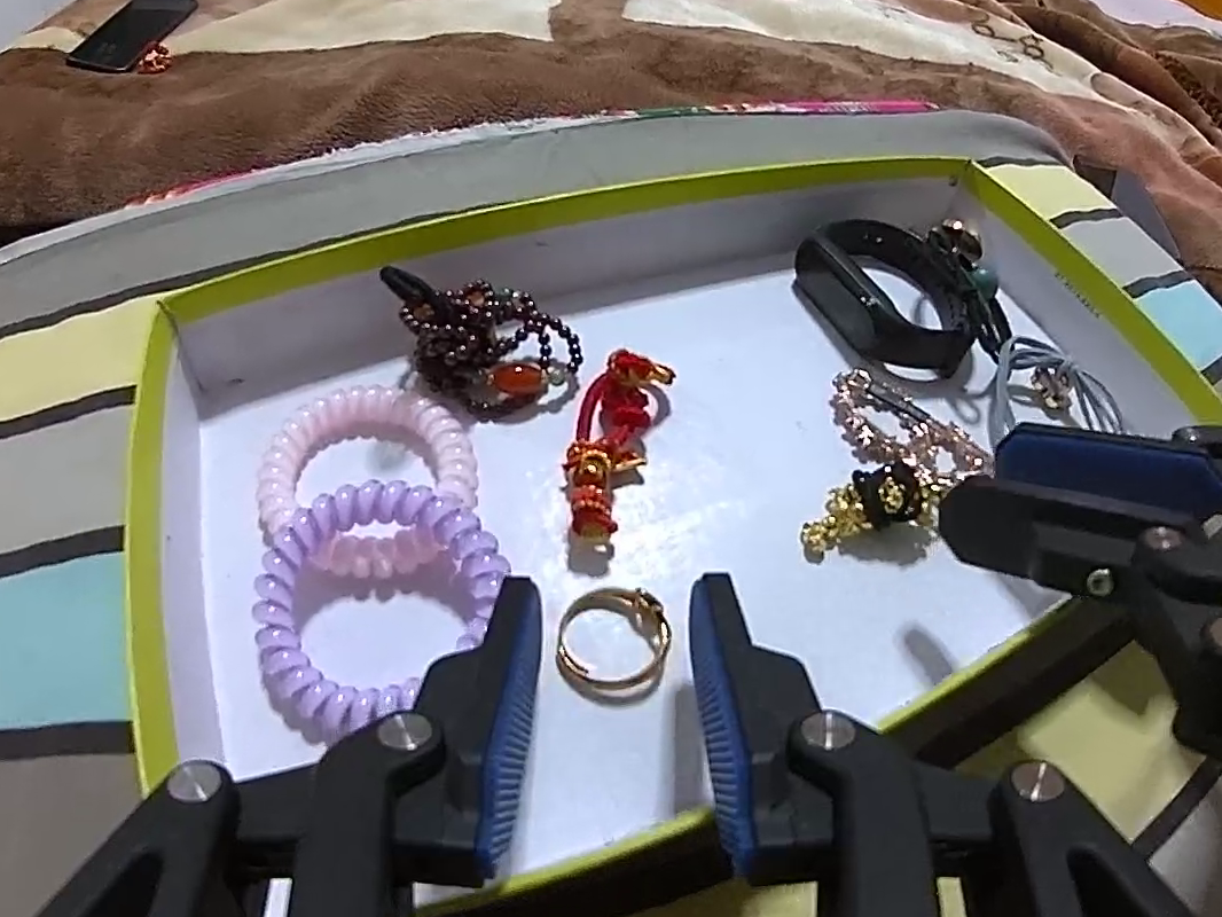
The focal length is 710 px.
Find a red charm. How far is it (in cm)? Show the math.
Position in the image: (618, 400)
Endpoints: (576, 435), (644, 459)
Span in the image = sqrt((644 - 576)^2 + (459 - 435)^2) = 72 px
True span ≈ 1.7 cm
Distance = focal length * true span / span in the image = 710 * 1.7 / 72 = 16.8 cm
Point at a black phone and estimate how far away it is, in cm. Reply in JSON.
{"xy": [147, 17], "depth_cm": 52.2}
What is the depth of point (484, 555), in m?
0.137
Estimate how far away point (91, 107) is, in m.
0.419
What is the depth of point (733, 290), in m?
0.213
